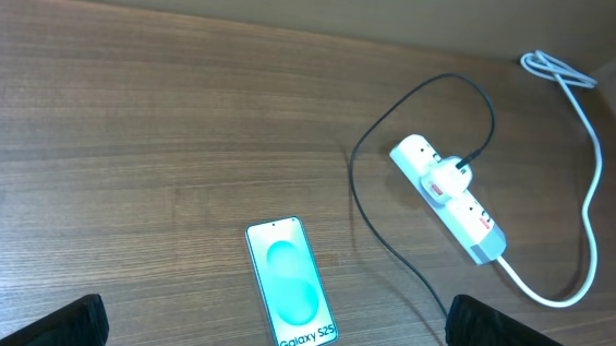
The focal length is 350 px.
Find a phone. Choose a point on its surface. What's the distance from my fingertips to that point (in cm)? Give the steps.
Where the fingertips would meet: at (277, 314), depth: about 9.5 cm
Phone: at (300, 318), depth: about 38.4 cm
Ahead = object depth - fingertip depth = 38.4 - 9.5 = 28.9 cm
Right of the fingertips: about 2.2 cm
Down from the fingertips: about 10.7 cm
Straight-line distance = sqrt(ahead^2 + right^2 + down^2) = sqrt(28.9^2 + 2.2^2 + 10.7^2) = 30.9 cm
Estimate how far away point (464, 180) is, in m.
0.48
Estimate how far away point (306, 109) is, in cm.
52.0
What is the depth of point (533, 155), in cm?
64.2
